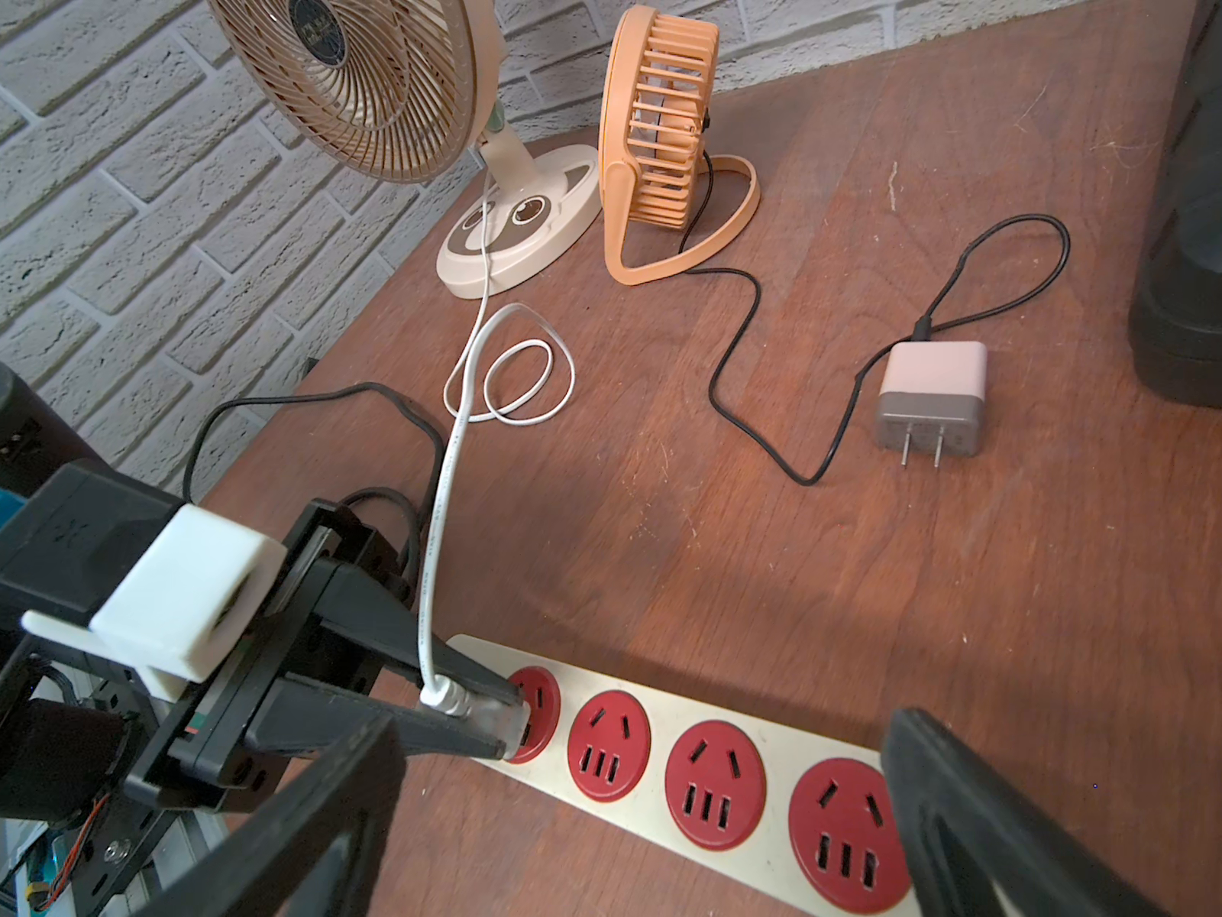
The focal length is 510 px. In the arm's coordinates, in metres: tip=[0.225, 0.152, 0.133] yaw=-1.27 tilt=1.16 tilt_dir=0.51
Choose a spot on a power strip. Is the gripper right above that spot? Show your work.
Power strip: pixel (758, 864)
Where the gripper would land: (780, 800)
Error right in the picture ≈ -0.009 m
Error up in the picture ≈ -0.015 m
Picture right, in the arm's axes = (cos(yaw), sin(yaw)) = (cos(-1.27), sin(-1.27)) = (0.296, -0.955)
Picture up, in the arm's axes = (-sin(yaw), cos(yaw)) = (0.955, 0.296)
Move = error right × picture right + error up × picture up = -0.009 × (0.296, -0.955) + (-0.015) × (0.955, 0.296) = (-0.017, 0.004) m
Target = tip + move = (0.225, 0.152) + (-0.017, 0.004) = (0.208, 0.156) m
Distance to move = √((-0.017)² + 0.004²) = 0.017 m
Lined up (within 0.02 m)? 0.017 < 0.02, so yes
